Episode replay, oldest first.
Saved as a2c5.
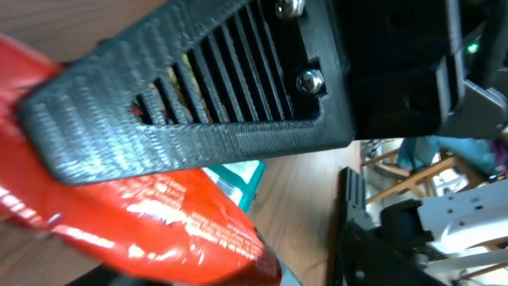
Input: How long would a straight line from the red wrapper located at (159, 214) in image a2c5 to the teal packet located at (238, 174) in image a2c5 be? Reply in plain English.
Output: It's about 14.6 inches.
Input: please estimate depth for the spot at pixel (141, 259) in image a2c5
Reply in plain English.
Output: Roughly 2.1 inches.
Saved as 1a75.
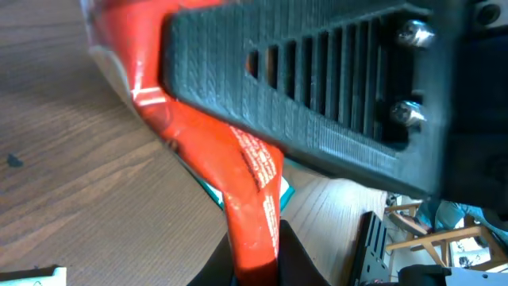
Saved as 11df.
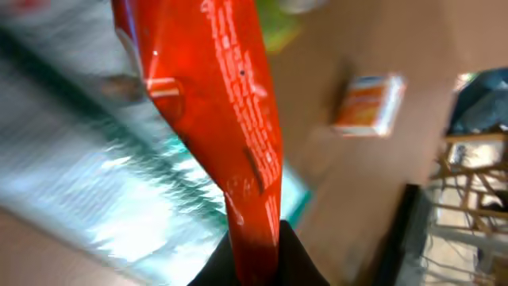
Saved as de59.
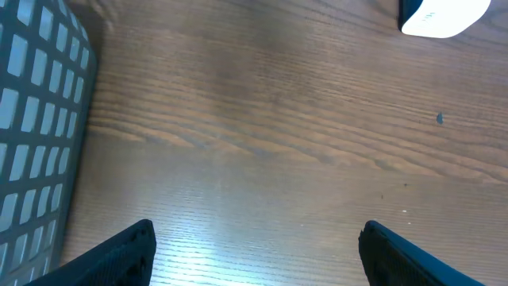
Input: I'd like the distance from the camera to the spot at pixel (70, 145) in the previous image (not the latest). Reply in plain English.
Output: Roughly 5.7 inches.
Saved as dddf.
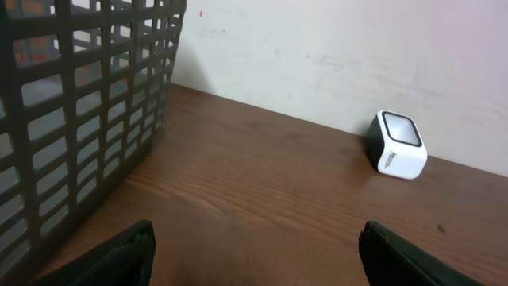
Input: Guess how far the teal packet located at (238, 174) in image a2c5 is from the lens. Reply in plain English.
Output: Looks like 16.7 inches.
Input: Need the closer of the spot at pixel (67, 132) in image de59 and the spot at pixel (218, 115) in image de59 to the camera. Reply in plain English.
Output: The spot at pixel (67, 132) in image de59.
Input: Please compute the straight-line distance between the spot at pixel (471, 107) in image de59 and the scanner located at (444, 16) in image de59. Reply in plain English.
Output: About 5.5 inches, straight-line.
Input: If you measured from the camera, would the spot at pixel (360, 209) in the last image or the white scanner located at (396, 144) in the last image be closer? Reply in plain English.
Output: The spot at pixel (360, 209) in the last image is the nearer one.
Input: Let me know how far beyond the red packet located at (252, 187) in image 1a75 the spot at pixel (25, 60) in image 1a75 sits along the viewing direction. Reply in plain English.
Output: Roughly 9.9 inches farther from the camera.
